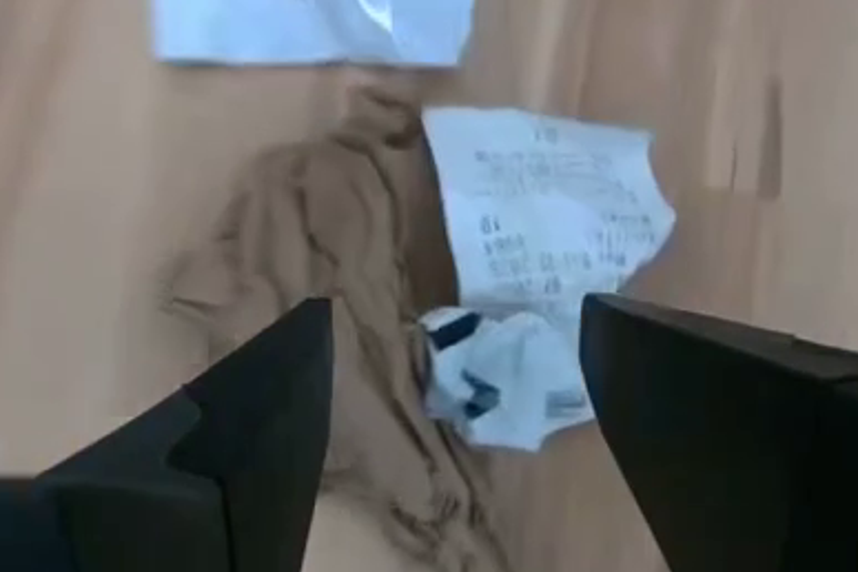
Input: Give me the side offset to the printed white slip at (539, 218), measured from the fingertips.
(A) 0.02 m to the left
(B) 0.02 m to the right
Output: (B)
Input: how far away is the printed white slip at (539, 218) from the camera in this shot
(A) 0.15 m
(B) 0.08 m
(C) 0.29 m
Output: (A)
